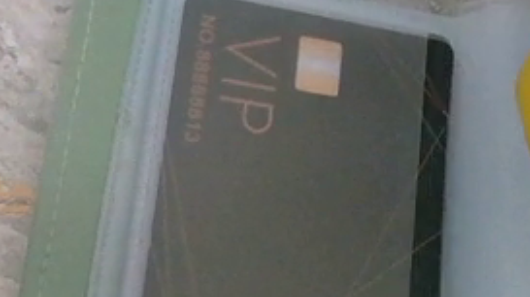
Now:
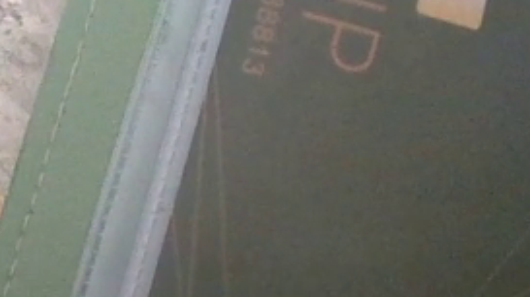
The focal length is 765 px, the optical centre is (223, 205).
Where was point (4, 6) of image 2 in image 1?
[4, 48]
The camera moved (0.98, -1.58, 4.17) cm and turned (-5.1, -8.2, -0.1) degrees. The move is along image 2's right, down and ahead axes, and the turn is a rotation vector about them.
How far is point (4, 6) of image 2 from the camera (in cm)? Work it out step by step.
In image 1: (4, 48)
Lens distortion: small
Corrected for the turn = (4, 48) rotated by (5.1, 8.2, 0.1) degrees = (115, -19)
Parallax in x = 115 - 4 = 111 px
Pixels from centre = 115 - 223 = -108 px
Depth = (focal length * move right - pixels from centre * move ahead) / parallax = (765 * 0.98 - (-108) * 4.17) / 111 = (749.7 - (-450.36)) / 111 = 1200.06 / 111 = 10.8 cm
